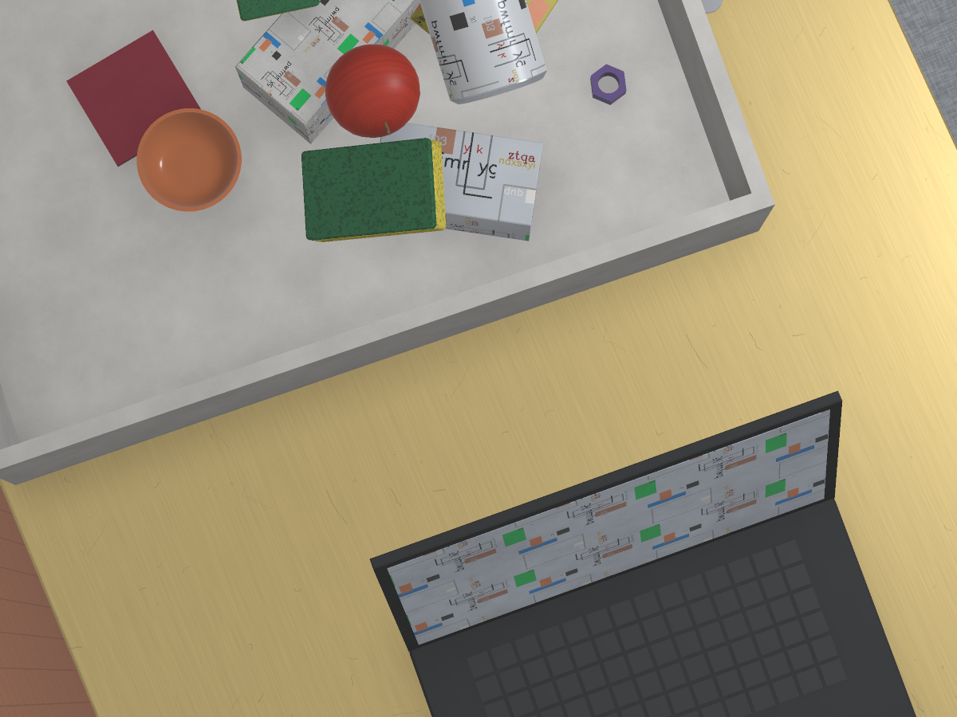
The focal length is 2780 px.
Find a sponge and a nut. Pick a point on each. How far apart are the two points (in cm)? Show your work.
Sponge: pixel (373, 190), depth ≈ 203.6 cm
Nut: pixel (608, 72), depth ≈ 213.8 cm
Gap in the image plane ≈ 20.1 cm
Depth gap = 213.8 − 203.6 = 10.2 cm
Distance = √(gap in the image plane² + depth gap²) = √(20.1² + 10.2²) = 22.5 cm
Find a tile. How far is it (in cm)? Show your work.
Position in the image: (131, 94)
Edges: (92, 123), (178, 72)
Size in pixels = √((178 − 92)² + (123 − 72)²) = 100 px
Physical size ≈ 7.7 cm
Depth = focal length × physical size ÷ size in pixels = 2780 × 7.7 ÷ 100 = 214.1 cm
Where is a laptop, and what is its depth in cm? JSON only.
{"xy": [657, 591], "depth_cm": 209.4}
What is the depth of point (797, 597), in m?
2.09
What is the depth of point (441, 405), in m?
2.12
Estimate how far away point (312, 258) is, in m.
2.13
